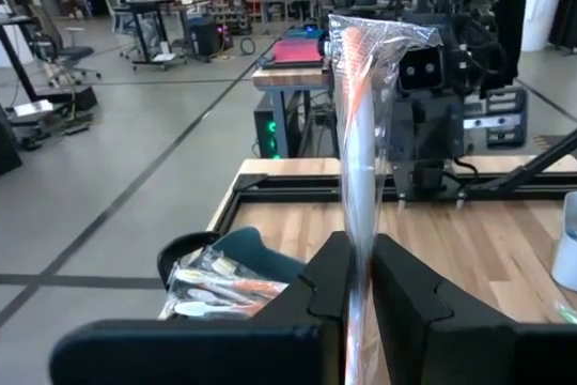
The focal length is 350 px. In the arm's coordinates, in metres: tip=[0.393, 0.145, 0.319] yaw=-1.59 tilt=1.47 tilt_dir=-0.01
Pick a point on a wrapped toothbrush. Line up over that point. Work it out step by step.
Wrapped toothbrush: at (358, 160)
Where the gripper would land: (361, 255)
Gap right in the image ≈ 0.001 m
Gap up in the image ≈ 0.001 m
Image right, in the arm's axes = (cos(yaw), sin(yaw)) = (cos(-1.59), sin(-1.59)) = (-0.019, -1.000)
Image up, in the arm's axes = (-sin(yaw), cos(yaw)) = (1.000, -0.019)
Move = gap right × image right + gap up × image up = 0.001 × (-0.019, -1.000) + 0.001 × (1.000, -0.019) = (0.001, -0.001) m
Target = tip + move = (0.393, 0.145) + (0.001, -0.001) = (0.394, 0.144) m
Distance to move = √(0.001² + (-0.001)²) = 0.001 m
Lined up before the move (within 0.02 m)? 0.001 < 0.02, so yes
